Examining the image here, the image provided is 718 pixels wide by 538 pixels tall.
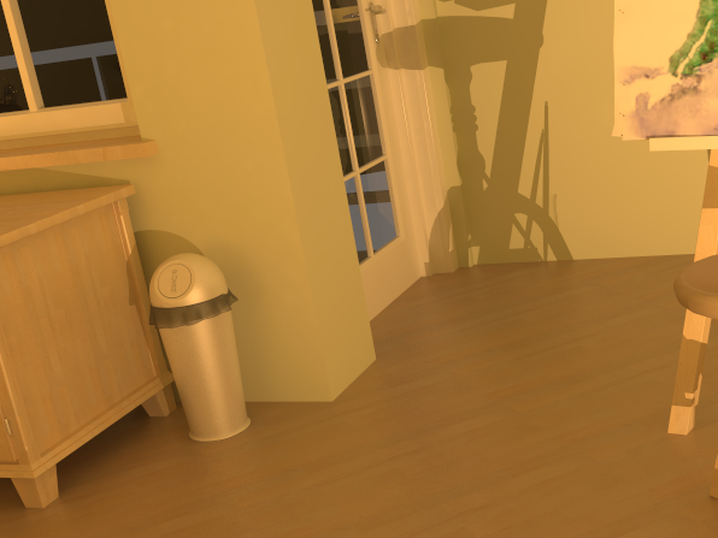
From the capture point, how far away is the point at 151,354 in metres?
3.35

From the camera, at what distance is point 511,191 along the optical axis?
4297 mm

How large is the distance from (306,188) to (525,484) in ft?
3.73

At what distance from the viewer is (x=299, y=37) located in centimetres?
317

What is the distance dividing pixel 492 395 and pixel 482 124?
60.1 inches

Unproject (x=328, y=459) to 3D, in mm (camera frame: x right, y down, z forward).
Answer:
(-80, 507, 2852)

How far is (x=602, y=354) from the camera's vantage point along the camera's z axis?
3.22m

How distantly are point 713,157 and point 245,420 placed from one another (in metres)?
1.54

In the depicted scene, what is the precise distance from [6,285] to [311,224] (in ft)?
2.80

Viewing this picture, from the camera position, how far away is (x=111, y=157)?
3238 mm

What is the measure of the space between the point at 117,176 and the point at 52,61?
464 millimetres

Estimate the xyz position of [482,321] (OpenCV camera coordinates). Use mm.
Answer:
(433, 186, 3720)

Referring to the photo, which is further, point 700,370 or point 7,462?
point 7,462

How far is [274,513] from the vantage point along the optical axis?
8.56ft

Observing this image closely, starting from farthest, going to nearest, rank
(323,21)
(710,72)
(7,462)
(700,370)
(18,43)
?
(323,21) → (18,43) → (7,462) → (700,370) → (710,72)

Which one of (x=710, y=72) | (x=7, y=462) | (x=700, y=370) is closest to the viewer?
(x=710, y=72)

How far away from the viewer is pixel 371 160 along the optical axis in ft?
13.3

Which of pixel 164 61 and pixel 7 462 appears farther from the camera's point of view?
pixel 164 61

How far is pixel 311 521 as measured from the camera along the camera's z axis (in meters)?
2.53

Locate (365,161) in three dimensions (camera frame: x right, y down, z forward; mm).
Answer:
(27, -401, 4023)

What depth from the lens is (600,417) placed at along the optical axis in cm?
279

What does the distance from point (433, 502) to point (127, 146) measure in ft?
4.67

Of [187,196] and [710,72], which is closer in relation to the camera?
[710,72]
